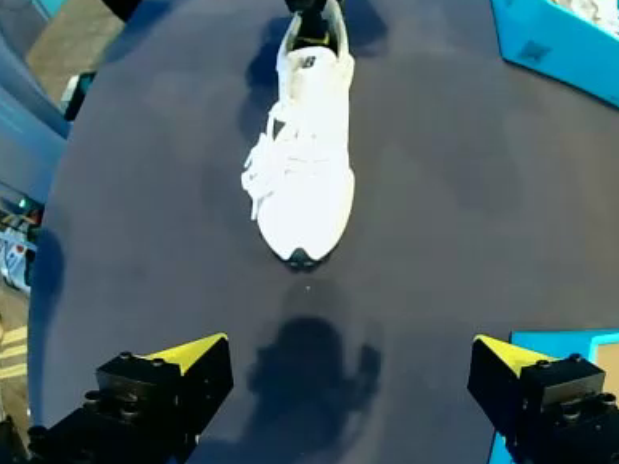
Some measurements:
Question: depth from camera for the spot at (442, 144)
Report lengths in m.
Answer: 0.386 metres

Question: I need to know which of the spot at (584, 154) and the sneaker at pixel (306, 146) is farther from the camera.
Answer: the spot at (584, 154)

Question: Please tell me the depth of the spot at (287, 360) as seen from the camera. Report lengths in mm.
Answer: 341 millimetres

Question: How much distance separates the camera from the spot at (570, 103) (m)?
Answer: 0.398 metres

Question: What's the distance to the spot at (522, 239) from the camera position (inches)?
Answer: 14.1 inches

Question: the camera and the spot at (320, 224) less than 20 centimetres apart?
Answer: no

